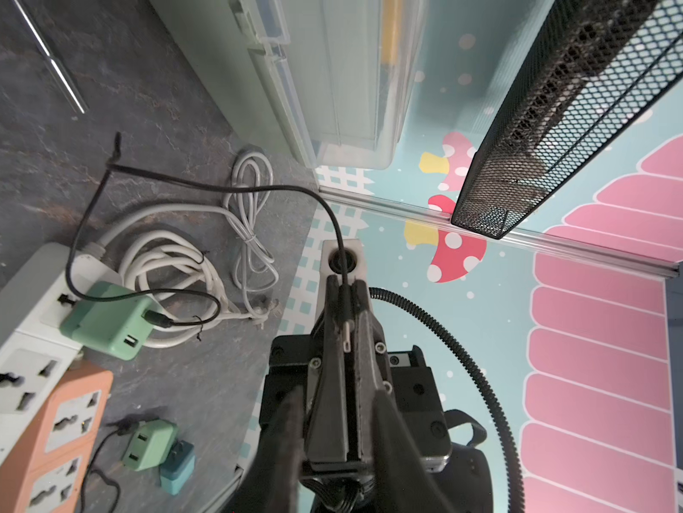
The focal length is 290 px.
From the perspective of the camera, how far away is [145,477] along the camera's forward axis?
36.4cm

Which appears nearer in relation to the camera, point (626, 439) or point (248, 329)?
point (248, 329)

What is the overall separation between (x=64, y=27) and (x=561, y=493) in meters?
1.021

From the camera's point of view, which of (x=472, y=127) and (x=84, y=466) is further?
(x=472, y=127)

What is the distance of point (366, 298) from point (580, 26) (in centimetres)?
24.0

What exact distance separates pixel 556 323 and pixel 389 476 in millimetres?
875

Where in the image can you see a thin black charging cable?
(203,184)

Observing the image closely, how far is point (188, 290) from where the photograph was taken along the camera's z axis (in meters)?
0.339

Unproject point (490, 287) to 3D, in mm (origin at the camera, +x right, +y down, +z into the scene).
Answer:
(403, 79, 791)

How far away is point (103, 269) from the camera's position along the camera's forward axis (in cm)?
21.3

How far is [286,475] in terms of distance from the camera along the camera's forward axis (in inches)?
2.59

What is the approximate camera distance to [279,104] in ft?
0.869

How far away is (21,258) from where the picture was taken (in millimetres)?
186

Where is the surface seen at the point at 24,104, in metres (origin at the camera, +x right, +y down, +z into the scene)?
(-0.196, -0.087, 0.169)

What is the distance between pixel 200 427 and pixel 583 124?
62.2 cm

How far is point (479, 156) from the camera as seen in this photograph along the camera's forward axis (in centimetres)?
43.2

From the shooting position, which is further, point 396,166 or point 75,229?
point 396,166

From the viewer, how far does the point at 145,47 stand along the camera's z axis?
233 mm

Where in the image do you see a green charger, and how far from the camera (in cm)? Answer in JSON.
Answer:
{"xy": [111, 320], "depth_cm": 19.3}
